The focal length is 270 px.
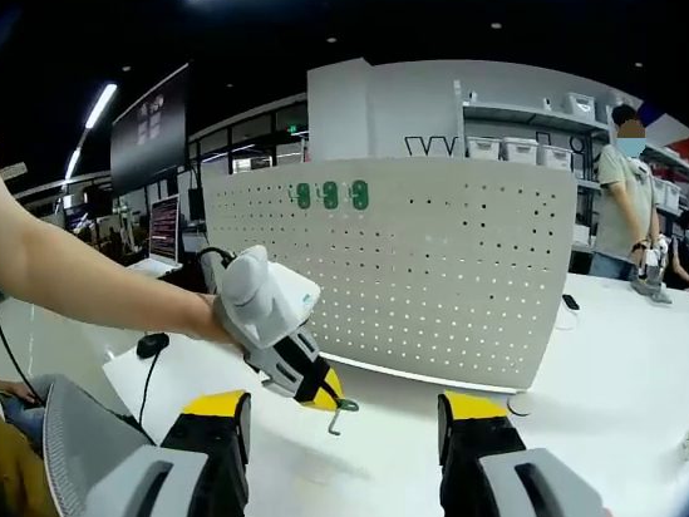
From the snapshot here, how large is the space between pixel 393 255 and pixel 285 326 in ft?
0.79

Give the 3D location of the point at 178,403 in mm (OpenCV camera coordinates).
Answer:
(-296, 255, 353)

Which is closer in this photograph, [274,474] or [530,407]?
[274,474]

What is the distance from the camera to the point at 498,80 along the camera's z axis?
201.0 cm

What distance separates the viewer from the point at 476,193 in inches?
12.51

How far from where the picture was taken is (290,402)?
0.39 meters

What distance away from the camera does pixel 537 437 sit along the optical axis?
24.8 cm

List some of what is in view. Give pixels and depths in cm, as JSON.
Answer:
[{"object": "pegboard", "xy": [426, 276], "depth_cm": 38.1}, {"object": "bench", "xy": [338, 477], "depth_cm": 24.9}, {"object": "small hook", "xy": [340, 405], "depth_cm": 26.1}]

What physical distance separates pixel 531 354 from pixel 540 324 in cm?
5.6

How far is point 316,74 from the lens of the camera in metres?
2.64

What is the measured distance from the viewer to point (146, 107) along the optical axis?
0.61 metres

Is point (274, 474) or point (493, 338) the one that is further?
point (493, 338)

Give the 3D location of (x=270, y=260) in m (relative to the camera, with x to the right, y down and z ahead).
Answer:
(-0.144, 0.003, 0.505)

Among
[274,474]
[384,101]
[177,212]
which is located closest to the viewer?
[274,474]

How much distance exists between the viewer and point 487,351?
0.36m

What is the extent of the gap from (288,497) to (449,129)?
298.9cm

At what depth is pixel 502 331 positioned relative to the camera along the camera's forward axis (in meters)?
0.34

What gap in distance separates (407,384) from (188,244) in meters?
2.82
